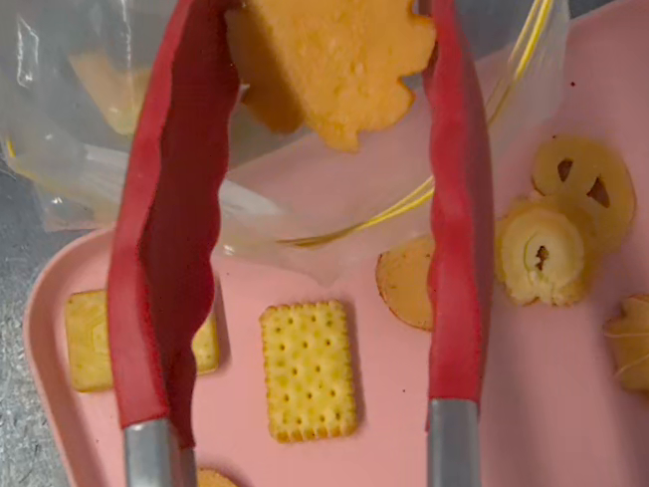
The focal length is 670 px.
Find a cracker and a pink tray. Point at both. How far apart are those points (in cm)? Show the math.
Cracker: pixel (305, 334), depth ≈ 25.0 cm
Pink tray: pixel (589, 458), depth ≈ 25.1 cm
Difference in the image plane ≈ 11.6 cm
Depth difference = 25.1 − 25.0 = 0.1 cm
Distance = √(difference in the image plane² + depth difference²) = √(11.6² + 0.1²) = 11.6 cm
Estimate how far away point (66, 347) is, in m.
0.259
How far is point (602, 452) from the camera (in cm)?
25.2
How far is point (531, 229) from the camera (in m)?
0.254
